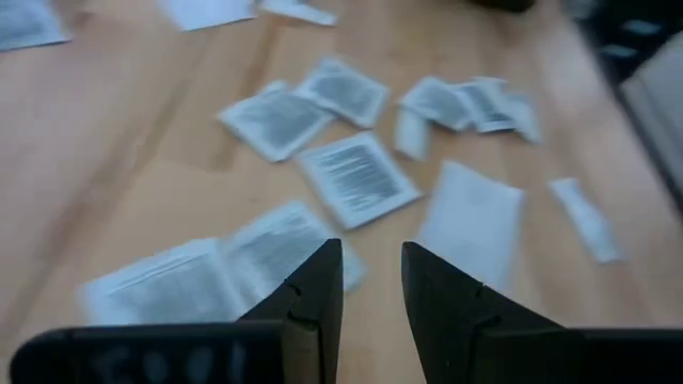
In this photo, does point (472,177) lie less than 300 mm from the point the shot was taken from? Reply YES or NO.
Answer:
YES
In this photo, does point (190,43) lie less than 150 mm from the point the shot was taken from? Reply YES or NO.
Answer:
NO
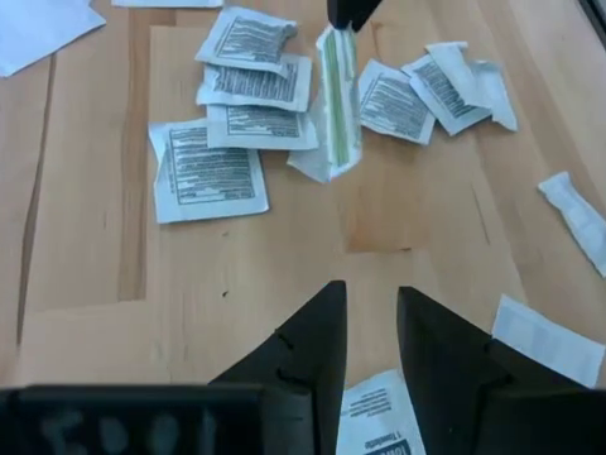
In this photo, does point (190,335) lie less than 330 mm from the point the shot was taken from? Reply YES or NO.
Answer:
YES
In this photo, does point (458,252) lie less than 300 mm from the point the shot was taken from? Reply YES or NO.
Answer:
YES
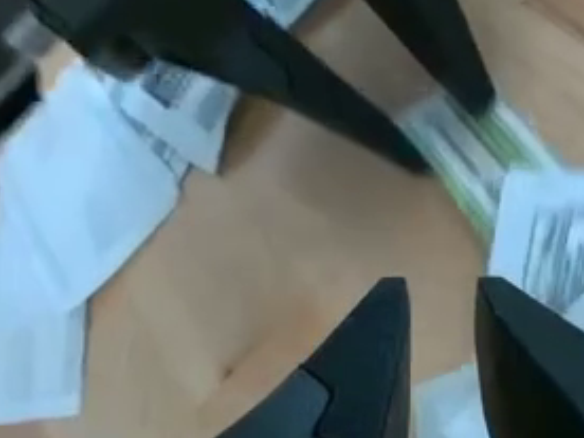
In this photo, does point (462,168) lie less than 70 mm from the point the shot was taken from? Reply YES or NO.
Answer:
NO
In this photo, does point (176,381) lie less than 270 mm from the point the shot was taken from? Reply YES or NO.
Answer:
YES
